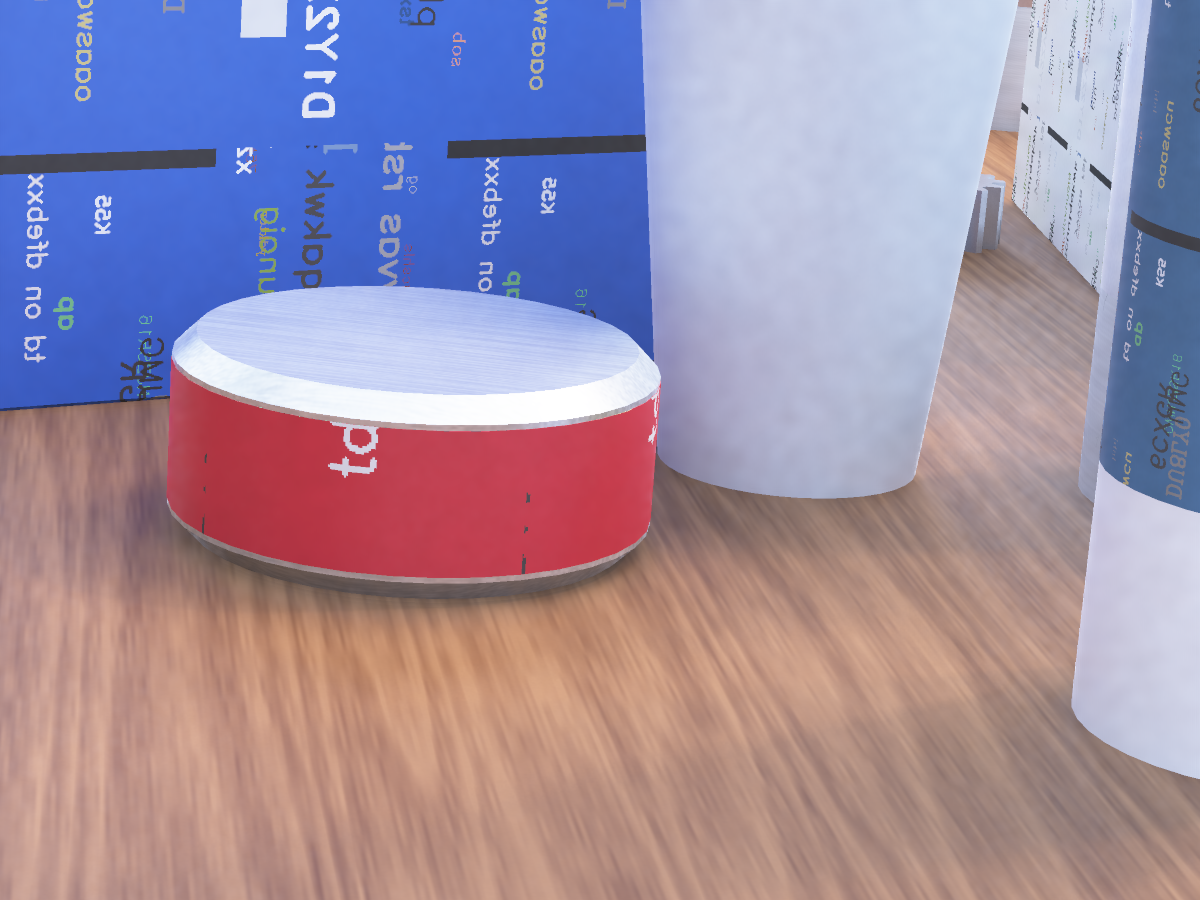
<question>Which is closest to the camera between the surface at (x=1109, y=28) and the surface at (x=480, y=397)?
a. the surface at (x=1109, y=28)
b. the surface at (x=480, y=397)</question>
<answer>b</answer>
<question>Which one is farther, camera-wise: the surface at (x=185, y=229) or the surface at (x=335, y=427)?
a. the surface at (x=185, y=229)
b. the surface at (x=335, y=427)</question>
<answer>a</answer>
<question>Guess how far the can near (x=412, y=440) is from the lens.
a. 250 millimeters
b. 358 millimeters
c. 512 millimeters
d. 732 millimeters</question>
<answer>c</answer>
<question>Judging from the image, how far is the surface at (x=1016, y=47) from the can near (x=412, y=440)?
a. 538 millimeters
b. 884 millimeters
c. 1454 millimeters</question>
<answer>a</answer>
<question>Give me the range from the camera to the surface at (x=261, y=437).
a. 1132 millimeters
b. 519 millimeters</question>
<answer>b</answer>
<question>how far away is the surface at (x=1016, y=47) from the camera in this shot
a. 313 millimeters
b. 562 millimeters
c. 1009 millimeters</question>
<answer>c</answer>
<question>Depth reading at the surface at (x=452, y=326)?
a. 560 millimeters
b. 256 millimeters</question>
<answer>a</answer>
